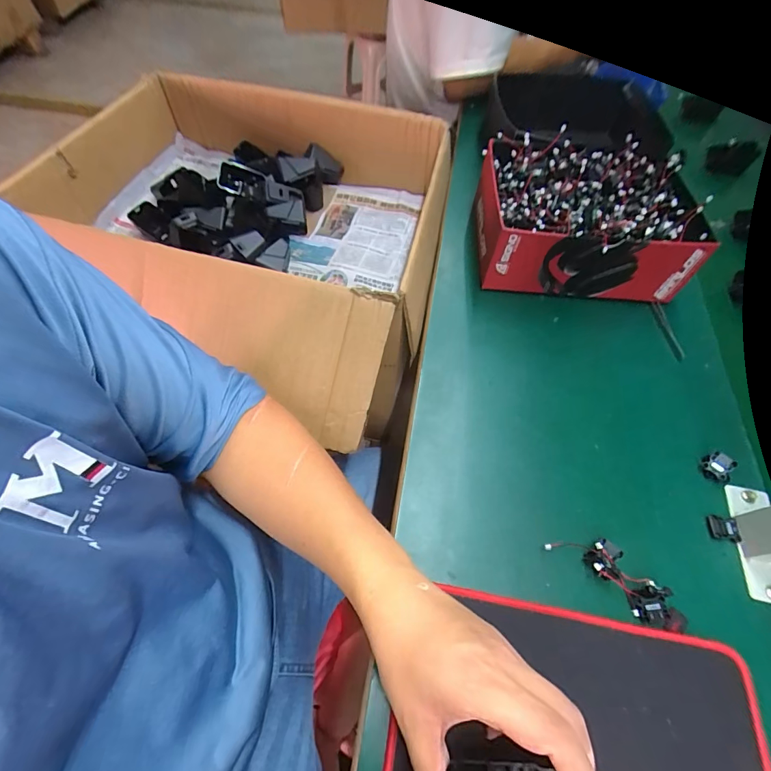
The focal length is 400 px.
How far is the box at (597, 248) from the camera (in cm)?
50.0
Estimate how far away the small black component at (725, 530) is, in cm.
35.9
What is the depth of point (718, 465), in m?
0.37
